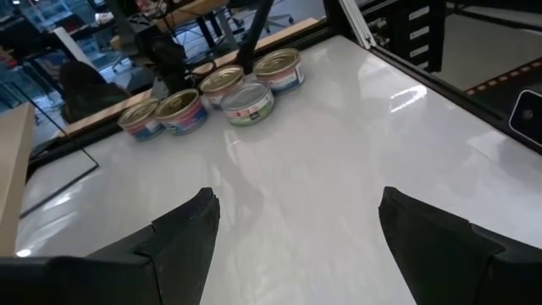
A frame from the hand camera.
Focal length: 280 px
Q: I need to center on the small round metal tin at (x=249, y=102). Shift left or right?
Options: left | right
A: left
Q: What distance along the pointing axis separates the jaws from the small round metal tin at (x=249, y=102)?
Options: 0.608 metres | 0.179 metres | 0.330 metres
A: 0.330 metres
